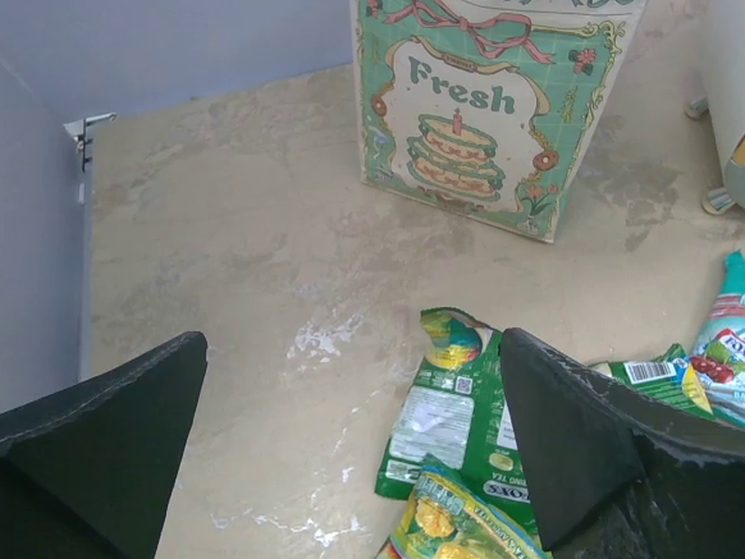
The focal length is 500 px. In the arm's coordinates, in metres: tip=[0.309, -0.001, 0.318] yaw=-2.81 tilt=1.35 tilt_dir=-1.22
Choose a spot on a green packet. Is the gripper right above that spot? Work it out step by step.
Green packet: pixel (438, 418)
Where the gripper would land: (393, 464)
Error right in the picture ≈ 0.037 m
Error up in the picture ≈ 0.030 m
Picture right, in the arm's axes = (cos(yaw), sin(yaw)) = (cos(-2.81), sin(-2.81)) = (-0.946, -0.326)
Picture up, in the arm's axes = (-sin(yaw), cos(yaw)) = (0.326, -0.946)
Move = error right × picture right + error up × picture up = 0.037 × (-0.946, -0.326) + 0.030 × (0.326, -0.946) = (-0.025, -0.040) m
Goal = tip + move = (0.309, -0.001) + (-0.025, -0.040) = (0.284, -0.041) m
Length of the move = √((-0.025)² + (-0.040)²) = 0.047 m
Lined up (within 0.02 m)? 0.047 ≥ 0.02, so no
